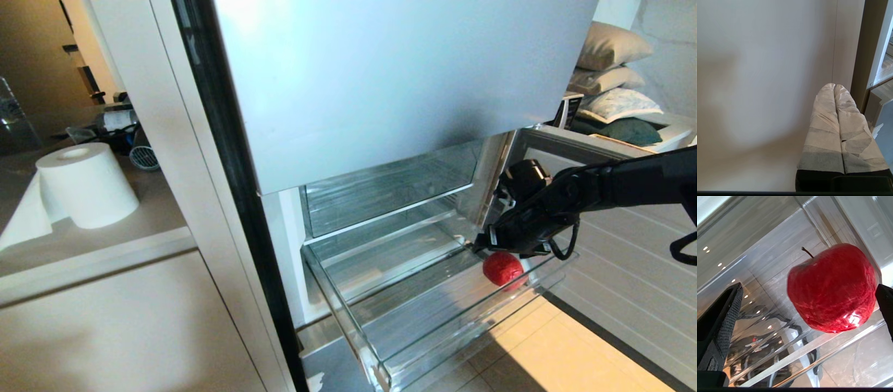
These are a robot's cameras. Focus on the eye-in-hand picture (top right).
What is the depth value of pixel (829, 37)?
roughly 32cm

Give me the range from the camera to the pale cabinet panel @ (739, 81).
roughly 29cm

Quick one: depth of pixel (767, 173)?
roughly 49cm

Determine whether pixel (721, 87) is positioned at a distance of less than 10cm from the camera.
nope

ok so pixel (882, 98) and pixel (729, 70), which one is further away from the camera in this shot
pixel (882, 98)

